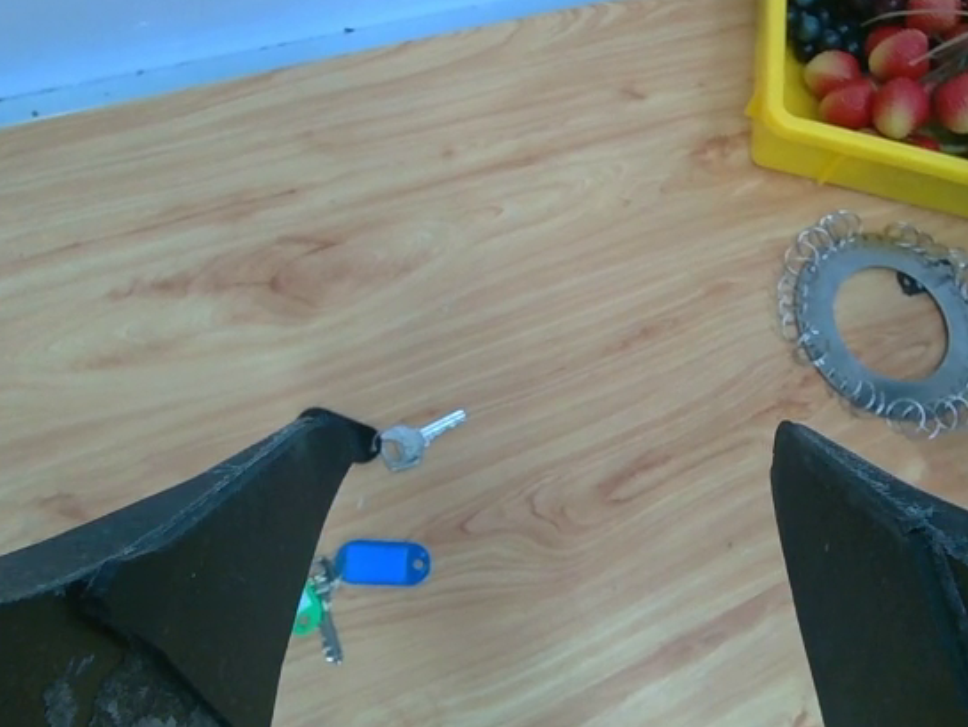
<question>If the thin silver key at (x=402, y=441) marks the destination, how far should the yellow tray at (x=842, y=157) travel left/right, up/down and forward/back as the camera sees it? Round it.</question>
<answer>11 inches left, 7 inches down and 4 inches back.</answer>
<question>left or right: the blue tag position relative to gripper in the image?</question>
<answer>Left.</answer>
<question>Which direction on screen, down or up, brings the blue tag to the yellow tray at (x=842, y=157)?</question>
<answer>Up.</answer>
